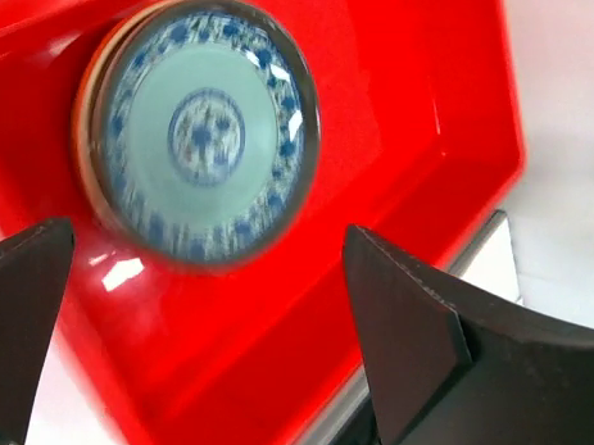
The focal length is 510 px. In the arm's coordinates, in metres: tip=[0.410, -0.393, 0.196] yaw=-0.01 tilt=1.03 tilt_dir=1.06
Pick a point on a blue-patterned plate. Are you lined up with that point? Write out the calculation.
Blue-patterned plate: pixel (205, 132)
Spot straight below the gripper: (29, 199)
Error right in the image: about 0.089 m
Error up in the image: about 0.039 m
Image right, in the arm's axes = (cos(yaw), sin(yaw)) = (cos(-0.01), sin(-0.01)) = (1.000, -0.010)
Image up, in the arm's axes = (-sin(yaw), cos(yaw)) = (0.010, 1.000)
Move = error right * image right + error up * image up = 0.089 * (1.000, -0.010) + 0.039 * (0.010, 1.000) = (0.089, 0.038) m
Goal = tip + move = (0.410, -0.393) + (0.089, 0.038) = (0.499, -0.355) m
Length of the move = sqrt(0.089^2 + 0.038^2) = 0.097 m
Lined up (within 0.02 m)? 0.097 >= 0.02, so no
